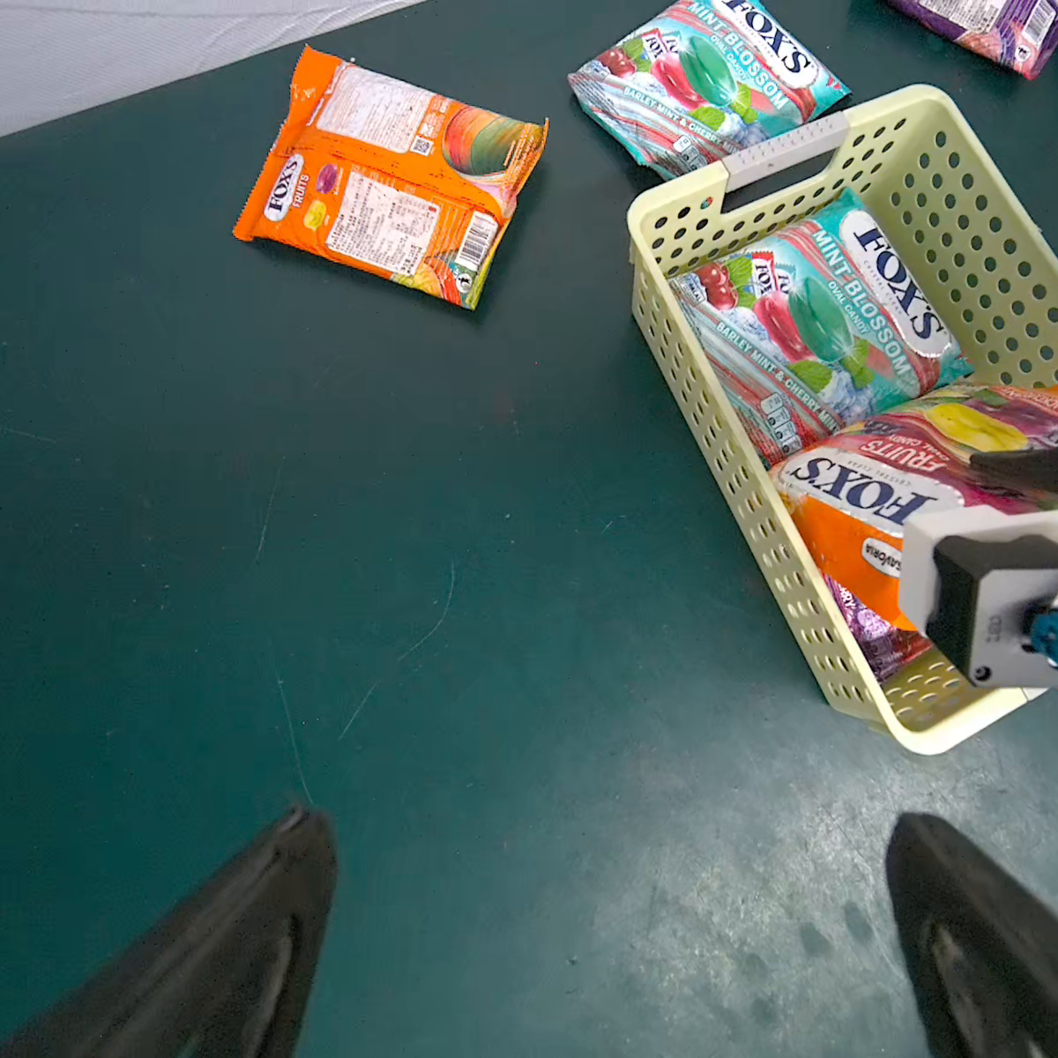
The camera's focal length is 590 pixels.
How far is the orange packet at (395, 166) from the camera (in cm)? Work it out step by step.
True size: about 13.0 cm
Edges: (363, 270), (420, 88)
Apparent size = sqrt((420 - 363)^2 + (270 - 88)^2) = 191 px
Distance from the camera = focal length * true size / apparent size = 590 * 13.0 / 191 = 40.2 cm
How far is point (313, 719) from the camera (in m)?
0.365
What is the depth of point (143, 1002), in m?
0.062
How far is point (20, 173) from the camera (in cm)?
43.0
